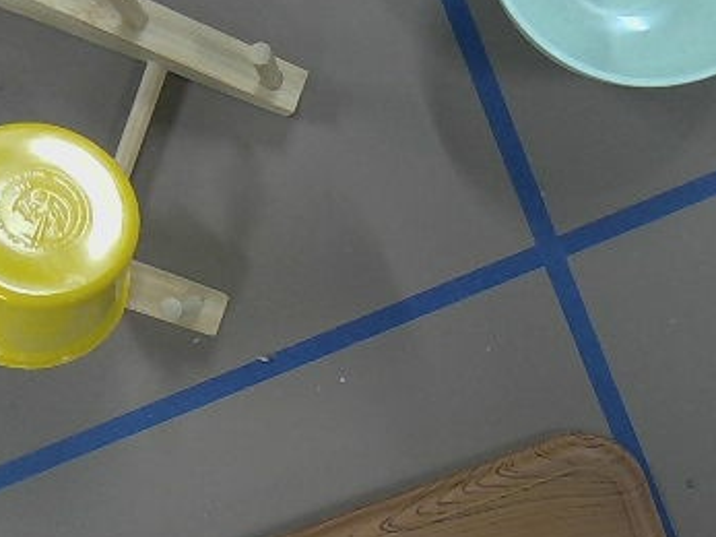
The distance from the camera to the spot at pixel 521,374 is 426 millimeters.
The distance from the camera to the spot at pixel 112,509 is 429 millimeters.
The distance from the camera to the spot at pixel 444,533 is 413 millimeters.
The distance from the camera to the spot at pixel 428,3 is 428 millimeters.
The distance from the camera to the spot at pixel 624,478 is 415 millimeters.
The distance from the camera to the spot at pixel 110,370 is 430 millimeters.
